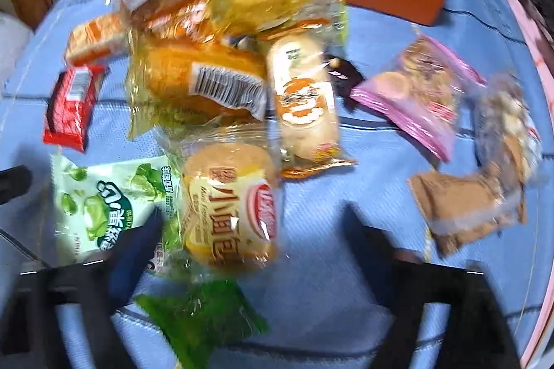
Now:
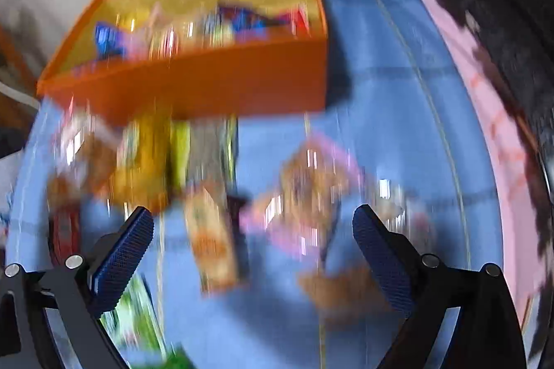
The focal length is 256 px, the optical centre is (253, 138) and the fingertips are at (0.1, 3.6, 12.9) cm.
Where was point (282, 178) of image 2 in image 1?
[402, 62]
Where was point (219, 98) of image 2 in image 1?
out of view
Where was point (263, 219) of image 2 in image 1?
[388, 89]
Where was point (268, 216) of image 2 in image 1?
[395, 86]
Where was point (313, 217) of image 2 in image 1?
[443, 98]
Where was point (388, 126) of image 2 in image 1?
[483, 60]
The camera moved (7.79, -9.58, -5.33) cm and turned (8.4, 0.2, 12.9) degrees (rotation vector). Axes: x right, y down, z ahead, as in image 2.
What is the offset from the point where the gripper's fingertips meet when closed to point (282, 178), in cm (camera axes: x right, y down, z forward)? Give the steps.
Same point in image 1: (402, 62)
Lens distortion: too large to triangulate
Depth by eye ≈ 21.6 cm
Right of the camera = (x - centre x) · depth / focal length = (282 - 253) · 21.6 / 256 = 2.4 cm
Down from the camera = (y - centre y) · depth / focal length = (178 - 138) · 21.6 / 256 = 3.4 cm
Offset = (right, down, depth) - fingertips = (2.4, 3.4, 21.6) - (0.1, 3.6, 12.9) = (2.3, -0.2, 8.7) cm
Would closing now pinch that exact spot? no
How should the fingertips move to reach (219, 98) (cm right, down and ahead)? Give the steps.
Same point in image 1: out of view, so can't triangulate
Depth by eye ≈ 24.6 cm
Right of the camera = (x - centre x) · depth / focal length = (219 - 253) · 24.6 / 256 = -3.3 cm
Down from the camera = (y - centre y) · depth / focal length = (98 - 138) · 24.6 / 256 = -3.8 cm
Offset = (right, down, depth) - fingertips = (-3.3, -3.8, 24.6) - (0.1, 3.6, 12.9) = (-3.4, -7.4, 11.7) cm
Would closing now pinch that exact spot? no
